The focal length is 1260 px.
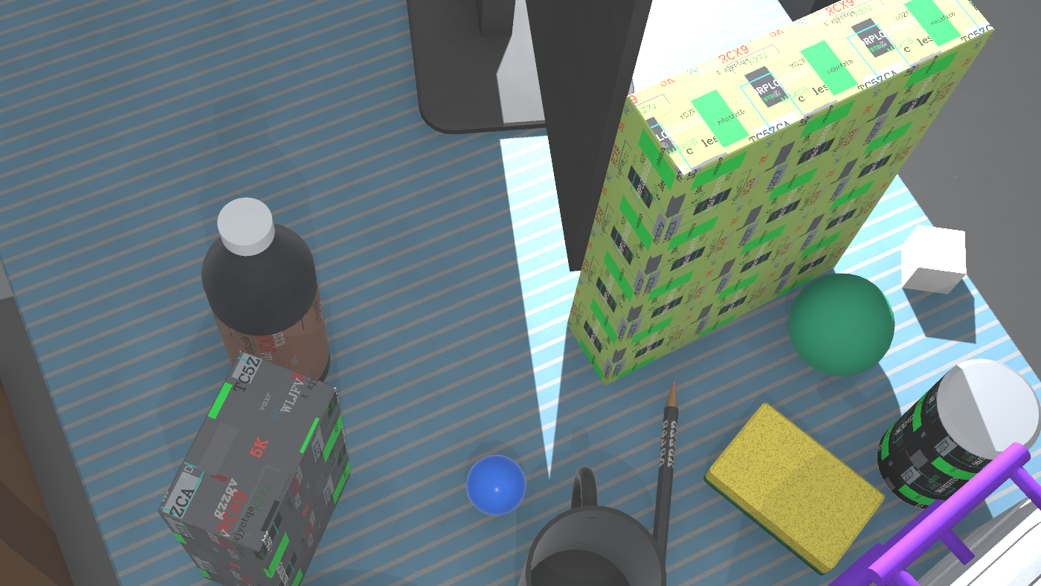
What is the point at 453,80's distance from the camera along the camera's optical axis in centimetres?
98.2

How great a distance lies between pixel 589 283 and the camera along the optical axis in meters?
0.83

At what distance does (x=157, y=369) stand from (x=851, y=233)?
494 millimetres

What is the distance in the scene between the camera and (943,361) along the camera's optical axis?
0.92m

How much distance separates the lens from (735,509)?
863mm

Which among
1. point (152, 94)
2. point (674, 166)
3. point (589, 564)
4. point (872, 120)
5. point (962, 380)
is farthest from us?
point (152, 94)

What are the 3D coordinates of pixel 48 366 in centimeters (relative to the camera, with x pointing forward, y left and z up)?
(87.2, 32.6, -5.1)

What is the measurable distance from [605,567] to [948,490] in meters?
0.23

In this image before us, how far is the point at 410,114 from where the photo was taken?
97.8 cm

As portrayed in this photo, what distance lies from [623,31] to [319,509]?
0.36 m

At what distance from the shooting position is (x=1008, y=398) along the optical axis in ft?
2.56

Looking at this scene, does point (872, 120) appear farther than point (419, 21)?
No

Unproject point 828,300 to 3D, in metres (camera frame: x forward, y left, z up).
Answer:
(0.860, -0.210, -0.005)

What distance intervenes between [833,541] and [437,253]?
1.126 ft

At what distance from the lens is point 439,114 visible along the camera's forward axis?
969mm

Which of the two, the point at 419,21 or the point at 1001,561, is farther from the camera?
the point at 419,21

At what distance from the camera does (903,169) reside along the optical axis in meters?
1.89

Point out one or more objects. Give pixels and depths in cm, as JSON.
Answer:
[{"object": "box", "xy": [759, 169], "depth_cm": 67.8}, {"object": "ball", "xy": [841, 324], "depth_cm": 85.2}]
